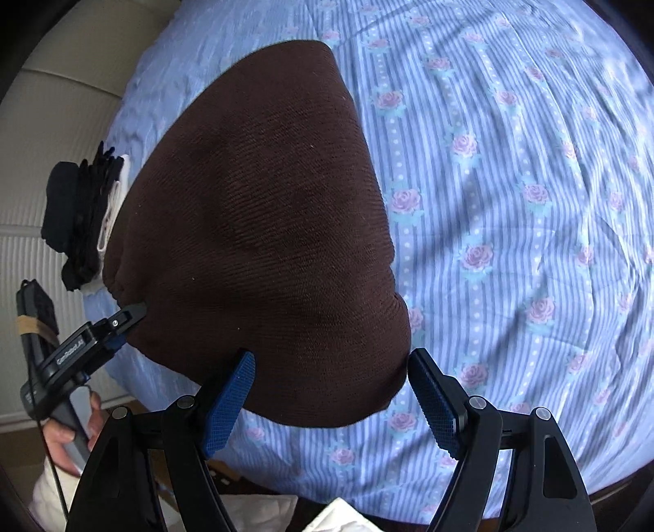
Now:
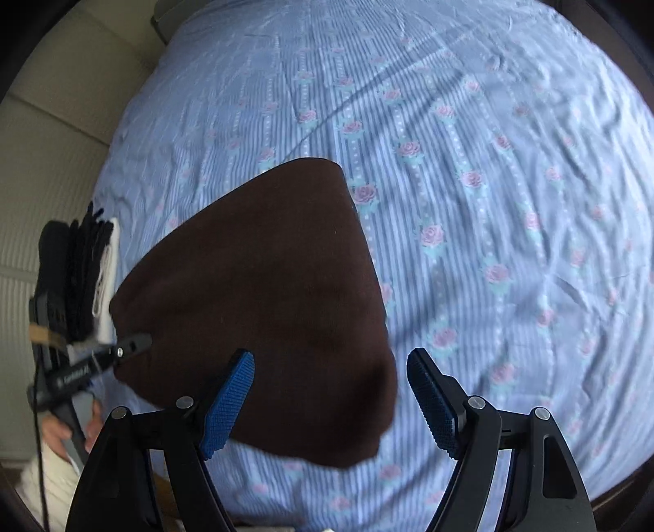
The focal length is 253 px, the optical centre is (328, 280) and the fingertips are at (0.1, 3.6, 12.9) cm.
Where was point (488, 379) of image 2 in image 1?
[524, 315]
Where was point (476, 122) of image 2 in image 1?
[509, 53]
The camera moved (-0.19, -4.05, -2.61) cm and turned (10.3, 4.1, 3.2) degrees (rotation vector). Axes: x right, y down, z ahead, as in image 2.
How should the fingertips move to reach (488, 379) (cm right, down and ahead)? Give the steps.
In image 1: (524, 315)
Lens distortion: too large to triangulate
Depth ≈ 17.1 cm
Right of the camera ≈ 13.5 cm
Down from the camera ≈ 8.4 cm
From the fingertips = (right, down, depth) − fingertips = (13.5, 8.4, 17.1) − (0.1, 3.6, 12.9) = (13.4, 4.8, 4.2) cm
Between the fingers? no
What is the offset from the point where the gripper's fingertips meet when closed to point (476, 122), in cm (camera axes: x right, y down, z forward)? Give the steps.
In image 1: (509, 53)
Lens distortion: too large to triangulate
Depth ≈ 19.2 cm
Right of the camera ≈ 15.5 cm
Down from the camera ≈ -16.4 cm
From the fingertips = (right, down, depth) − fingertips = (15.5, -16.4, 19.2) − (0.1, 3.6, 12.9) = (15.4, -20.0, 6.3) cm
Between the fingers? no
